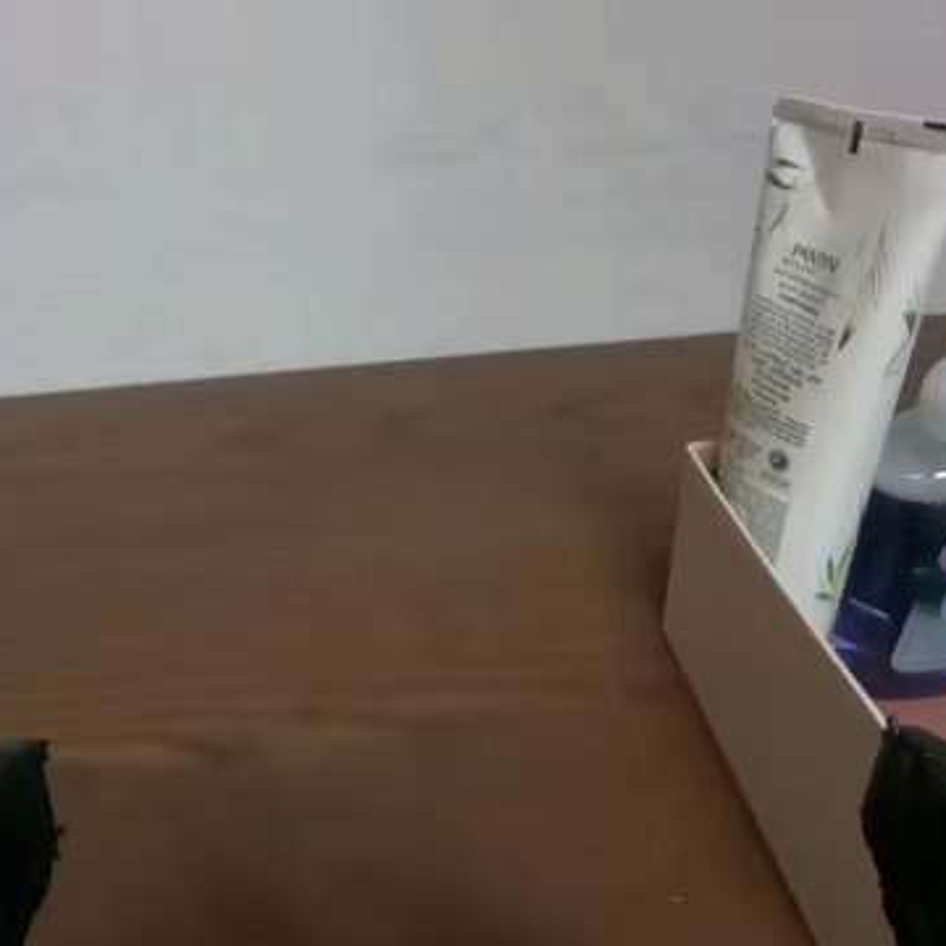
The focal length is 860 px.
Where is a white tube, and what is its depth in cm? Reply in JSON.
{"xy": [865, 174], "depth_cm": 23.4}
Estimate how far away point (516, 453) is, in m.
0.505
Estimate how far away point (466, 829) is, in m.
0.286
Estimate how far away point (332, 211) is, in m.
0.562
